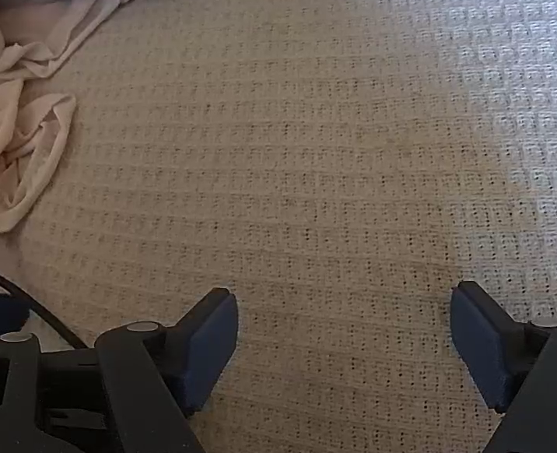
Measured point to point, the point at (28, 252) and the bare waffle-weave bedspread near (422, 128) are 17.5 cm apart.
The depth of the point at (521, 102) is 17.6 cm.
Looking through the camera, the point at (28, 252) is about 24.2 cm away.
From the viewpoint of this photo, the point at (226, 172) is 21.4 cm away.
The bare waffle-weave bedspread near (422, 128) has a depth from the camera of 18.8 cm.
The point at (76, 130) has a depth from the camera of 25.8 cm.
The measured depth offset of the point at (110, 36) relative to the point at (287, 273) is 8.7 cm.
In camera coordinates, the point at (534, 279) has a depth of 15.2 cm.
